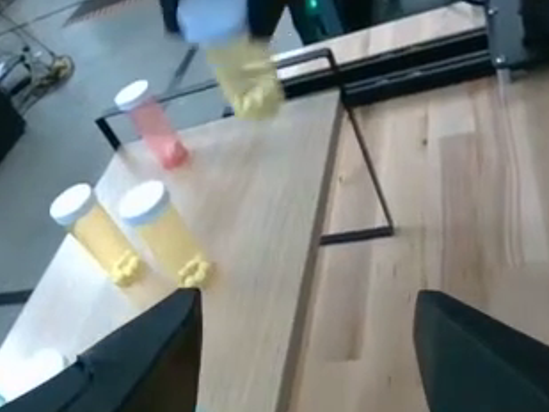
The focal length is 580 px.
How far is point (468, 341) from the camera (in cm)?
8.5
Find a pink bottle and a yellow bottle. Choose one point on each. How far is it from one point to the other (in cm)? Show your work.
Pink bottle: at (134, 100), depth ≈ 39.2 cm
Yellow bottle: at (79, 213), depth ≈ 31.3 cm
Gap across the image ≈ 7.9 cm
Depth gap = 39.2 − 31.3 = 7.9 cm
Total distance = √(gap across the image² + depth gap²) = √(7.9² + 7.9²) = 11.2 cm
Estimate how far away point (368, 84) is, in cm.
64.9
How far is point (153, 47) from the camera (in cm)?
351.5
